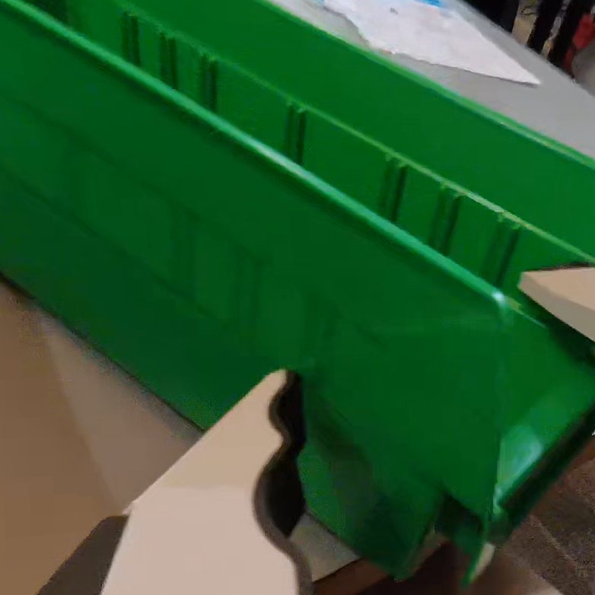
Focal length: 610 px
farther object (the spot at pixel column 370, row 119 | the spot at pixel column 204, row 374) = spot at pixel column 370, row 119
the spot at pixel column 106, row 420 → the spot at pixel column 204, row 374 length (millimetres) = 57
the spot at pixel column 275, row 160 or the spot at pixel column 102, row 32 in front = spot at pixel column 275, row 160
farther of the spot at pixel column 106, row 420 and the spot at pixel column 52, row 163 = spot at pixel column 106, row 420
the spot at pixel column 251, row 14 distance from viewpoint (millimetres) = 256
Distance (the spot at pixel column 251, row 14, the spot at pixel column 52, row 163) (millimetres) = 100
distance the spot at pixel column 370, row 119 to the spot at pixel column 275, row 160 (millimetres) = 106
